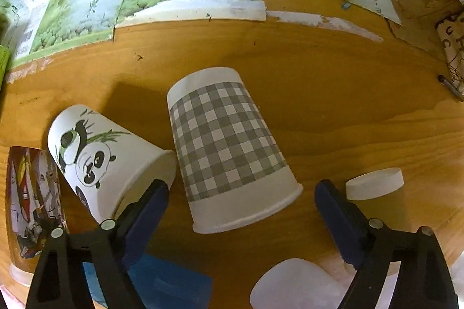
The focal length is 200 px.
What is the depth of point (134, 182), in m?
0.086
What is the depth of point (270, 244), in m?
0.150
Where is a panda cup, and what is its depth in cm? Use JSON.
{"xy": [104, 156], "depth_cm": 9.0}
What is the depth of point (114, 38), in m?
0.156
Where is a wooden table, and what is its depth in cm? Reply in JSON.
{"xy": [338, 90], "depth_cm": 17.4}
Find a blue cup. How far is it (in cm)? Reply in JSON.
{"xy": [170, 290], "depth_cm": 9.3}
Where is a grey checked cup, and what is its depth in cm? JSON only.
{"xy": [227, 150], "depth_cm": 9.7}
